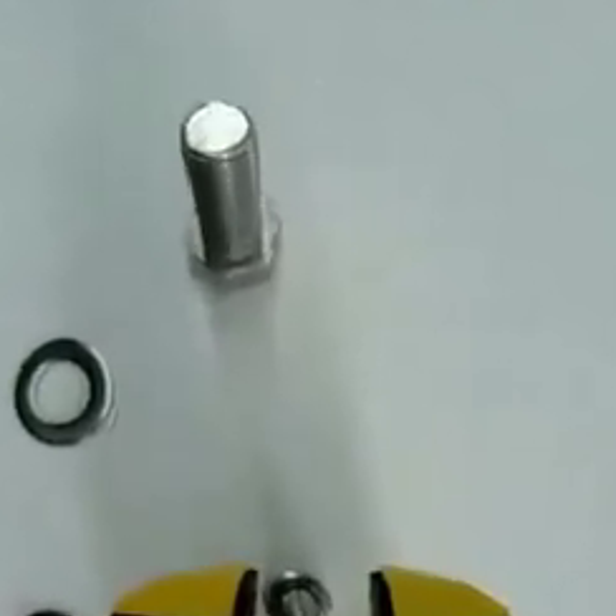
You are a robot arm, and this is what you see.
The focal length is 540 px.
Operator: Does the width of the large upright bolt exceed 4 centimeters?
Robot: no
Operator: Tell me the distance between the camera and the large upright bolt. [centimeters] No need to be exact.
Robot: ~13 centimeters
